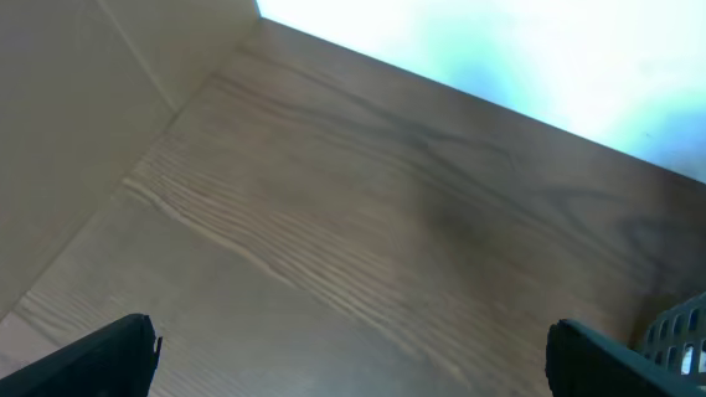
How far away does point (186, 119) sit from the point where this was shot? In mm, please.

592 millimeters.

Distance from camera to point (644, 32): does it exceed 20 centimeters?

Yes.

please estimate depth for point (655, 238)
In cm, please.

48.0 centimeters.

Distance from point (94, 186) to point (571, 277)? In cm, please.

59.7 centimeters.

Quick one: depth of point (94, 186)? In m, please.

0.513 meters.

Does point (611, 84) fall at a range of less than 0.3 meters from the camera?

No.

